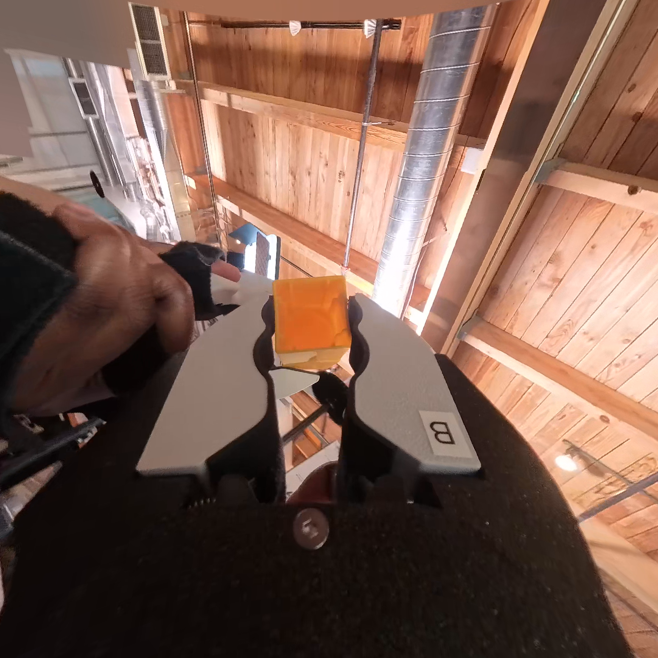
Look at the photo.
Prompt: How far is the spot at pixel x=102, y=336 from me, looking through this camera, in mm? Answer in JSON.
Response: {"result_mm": 96}

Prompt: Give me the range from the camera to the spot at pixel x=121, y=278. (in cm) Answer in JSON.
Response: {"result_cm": 9.2}

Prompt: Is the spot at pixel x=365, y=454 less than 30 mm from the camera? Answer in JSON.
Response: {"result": false}

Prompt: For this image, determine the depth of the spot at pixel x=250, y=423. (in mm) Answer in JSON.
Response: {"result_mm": 72}

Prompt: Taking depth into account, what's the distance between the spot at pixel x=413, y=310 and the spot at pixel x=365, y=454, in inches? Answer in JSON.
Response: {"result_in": 106.2}

